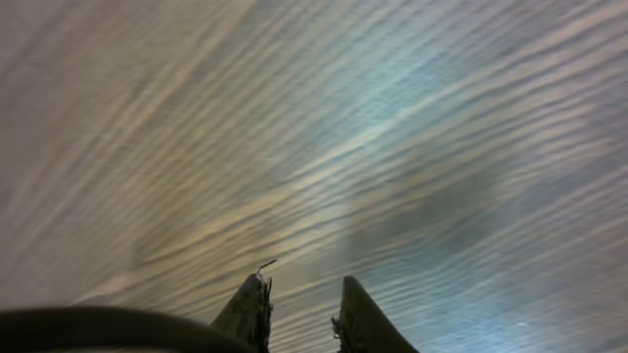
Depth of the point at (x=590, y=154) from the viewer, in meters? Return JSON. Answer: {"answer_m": 0.166}
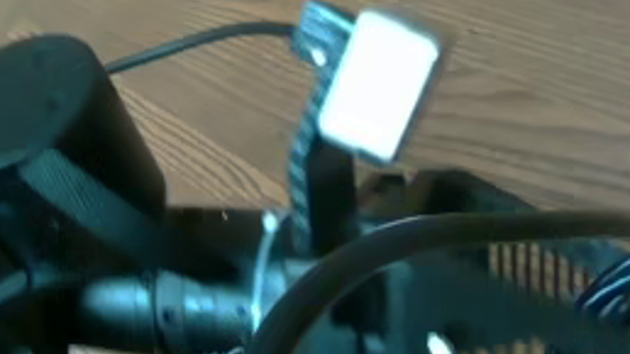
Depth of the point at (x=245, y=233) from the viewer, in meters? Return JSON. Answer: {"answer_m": 0.267}
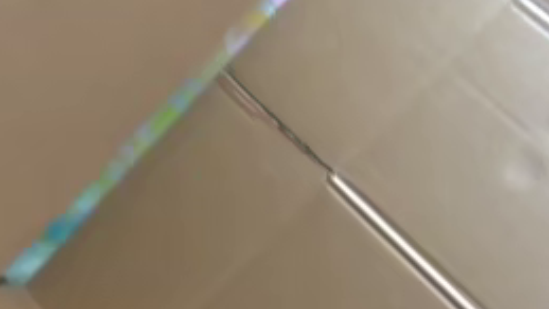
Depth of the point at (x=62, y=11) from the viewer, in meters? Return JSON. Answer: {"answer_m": 0.624}
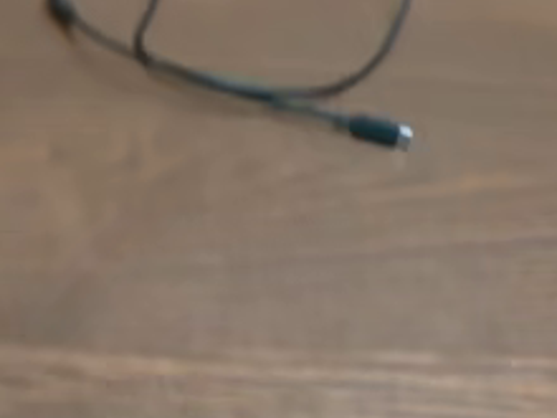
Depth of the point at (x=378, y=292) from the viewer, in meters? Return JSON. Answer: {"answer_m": 0.343}
